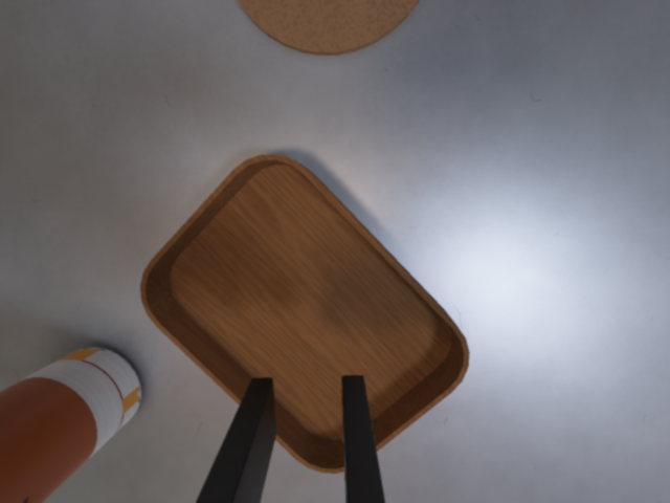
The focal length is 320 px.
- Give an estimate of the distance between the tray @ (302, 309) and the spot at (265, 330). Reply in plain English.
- Approximately 0.025 meters.
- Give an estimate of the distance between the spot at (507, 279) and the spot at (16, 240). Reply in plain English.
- Approximately 0.281 meters.
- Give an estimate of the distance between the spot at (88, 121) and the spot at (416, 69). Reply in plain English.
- Approximately 0.175 meters.
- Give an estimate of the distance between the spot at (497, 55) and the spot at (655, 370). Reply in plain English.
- Approximately 0.186 meters.
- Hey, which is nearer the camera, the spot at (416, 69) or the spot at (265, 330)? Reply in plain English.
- The spot at (416, 69) is nearer the lens.
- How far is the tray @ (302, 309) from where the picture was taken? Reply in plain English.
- The depth is 0.178 meters.
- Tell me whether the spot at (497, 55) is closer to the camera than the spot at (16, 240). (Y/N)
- Y.
